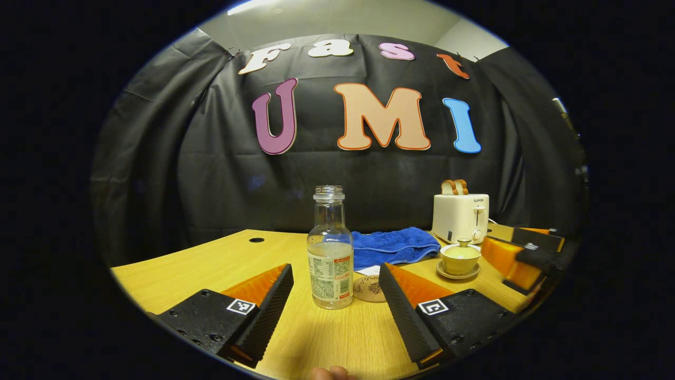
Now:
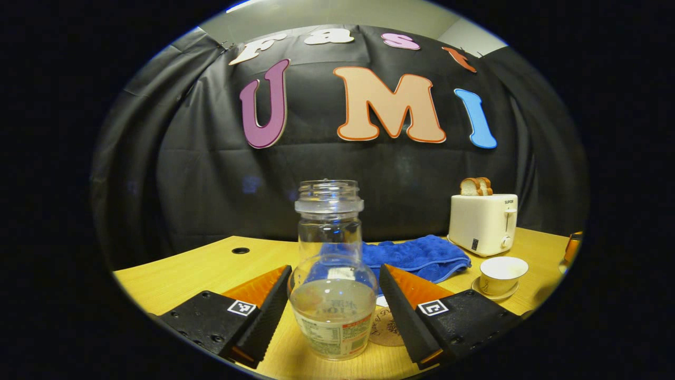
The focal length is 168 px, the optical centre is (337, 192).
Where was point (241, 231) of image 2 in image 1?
[254, 225]
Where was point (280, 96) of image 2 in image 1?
[290, 112]
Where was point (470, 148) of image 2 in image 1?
[454, 153]
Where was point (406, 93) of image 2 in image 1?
[397, 107]
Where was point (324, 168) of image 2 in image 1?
[327, 172]
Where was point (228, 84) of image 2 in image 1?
[240, 93]
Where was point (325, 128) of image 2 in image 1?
[328, 138]
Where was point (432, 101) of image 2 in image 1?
[420, 112]
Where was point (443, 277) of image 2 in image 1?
[417, 259]
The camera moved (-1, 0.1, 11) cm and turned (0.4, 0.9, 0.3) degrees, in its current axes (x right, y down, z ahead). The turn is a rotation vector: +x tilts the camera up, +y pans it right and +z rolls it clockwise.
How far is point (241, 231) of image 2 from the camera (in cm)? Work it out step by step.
Match in image 1: (254, 225)
Lens distortion: too large to triangulate
Depth: about 52.4 cm
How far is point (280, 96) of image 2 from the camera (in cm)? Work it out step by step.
Match in image 1: (290, 112)
Lens distortion: too large to triangulate
Depth: about 35.7 cm
